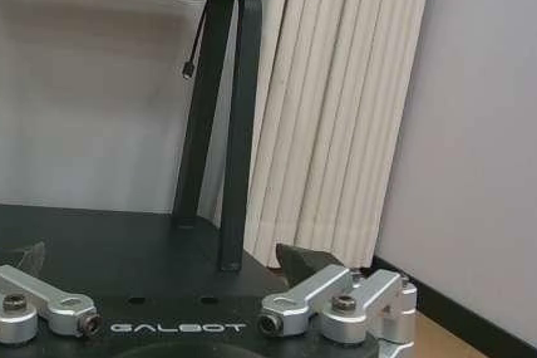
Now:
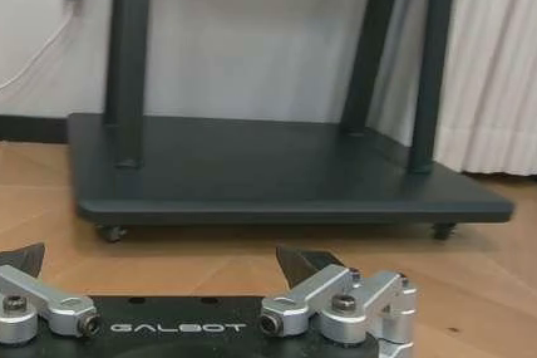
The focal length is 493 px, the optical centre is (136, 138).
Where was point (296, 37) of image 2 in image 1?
[131, 127]
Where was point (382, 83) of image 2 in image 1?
[215, 175]
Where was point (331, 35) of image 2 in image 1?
[166, 127]
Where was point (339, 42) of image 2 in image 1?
[174, 133]
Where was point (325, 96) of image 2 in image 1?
[163, 186]
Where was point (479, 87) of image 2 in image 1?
[299, 183]
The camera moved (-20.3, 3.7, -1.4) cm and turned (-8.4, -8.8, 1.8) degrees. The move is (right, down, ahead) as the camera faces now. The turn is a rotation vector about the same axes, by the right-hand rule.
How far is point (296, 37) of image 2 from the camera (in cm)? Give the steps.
Same point in image 1: (131, 127)
Lens distortion: small
Corrected for the turn = (131, 127) rotated by (8.4, 8.8, -1.8) degrees = (206, 52)
Disparity in x = 206 − 296 = -90 px
Pixels from centre = 206 − 136 = 70 px
Depth = (focal length × move right − pixels from centre × move ahead) / disparity = (493 × (-20.3) − 70 × (-1.4)) / (-90) = (-10007.9 − (-98)) / (-90) = -9909.9 / (-90) = 110.1 cm
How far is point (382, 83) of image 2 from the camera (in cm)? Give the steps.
Same point in image 1: (215, 175)
Lens distortion: small
Corrected for the turn = (215, 175) rotated by (8.4, 8.8, -1.8) degrees = (295, 99)
Disparity in x = 295 − 382 = -87 px
Pixels from centre = 295 − 136 = 159 px
Depth = (focal length × move right − pixels from centre × move ahead) / disparity = (493 × (-20.3) − 159 × (-1.4)) / (-87) = (-10007.9 − (-222.6)) / (-87) = -9785.3 / (-87) = 112.5 cm
